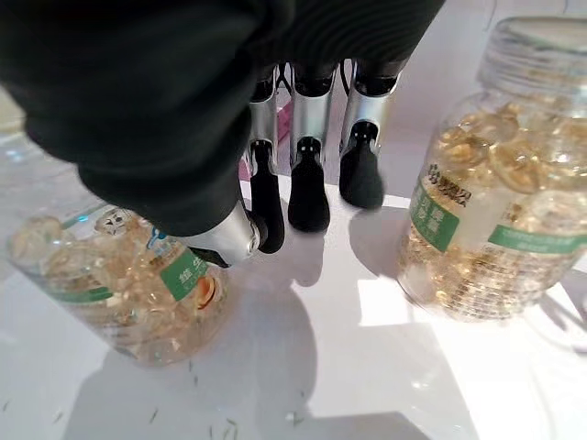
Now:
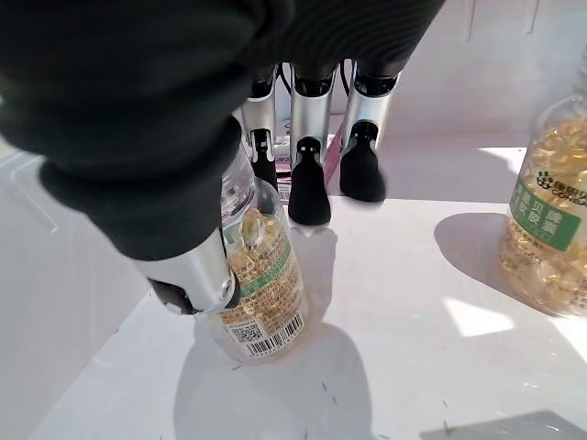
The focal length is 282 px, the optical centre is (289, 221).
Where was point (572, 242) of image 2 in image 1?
[452, 243]
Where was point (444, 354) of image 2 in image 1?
[318, 344]
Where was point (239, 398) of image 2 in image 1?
[96, 372]
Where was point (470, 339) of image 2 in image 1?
[347, 332]
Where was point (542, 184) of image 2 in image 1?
[431, 178]
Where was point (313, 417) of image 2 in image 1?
[165, 399]
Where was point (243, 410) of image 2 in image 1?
[96, 385]
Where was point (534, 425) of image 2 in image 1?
[381, 427]
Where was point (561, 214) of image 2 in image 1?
[443, 212]
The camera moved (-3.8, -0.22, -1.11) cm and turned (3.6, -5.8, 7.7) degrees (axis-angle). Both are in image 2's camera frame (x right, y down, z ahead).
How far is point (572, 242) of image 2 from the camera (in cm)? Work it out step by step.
In image 1: (452, 243)
Lens distortion: small
Corrected for the turn = (452, 243) rotated by (-3.6, 5.8, -7.7) degrees = (496, 237)
Shift in x = 496 - 572 = -76 px
Pixels from centre = 496 - 289 = 207 px
Depth = (focal length * move right - pixels from centre * move ahead) / shift = (282 * (-3.8) - 207 * (-1.11)) / (-76) = (-1071.6 - (-229.77)) / (-76) = -841.83 / (-76) = 11.1 cm
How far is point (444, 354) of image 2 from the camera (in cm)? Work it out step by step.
In image 1: (318, 344)
Lens distortion: small
Corrected for the turn = (318, 344) rotated by (-3.6, 5.8, -7.7) degrees = (367, 361)
Shift in x = 367 - 444 = -77 px
Pixels from centre = 367 - 289 = 78 px
Depth = (focal length * move right - pixels from centre * move ahead) / shift = (282 * (-3.8) - 78 * (-1.11)) / (-77) = (-1071.6 - (-86.58)) / (-77) = -985.02 / (-77) = 12.8 cm
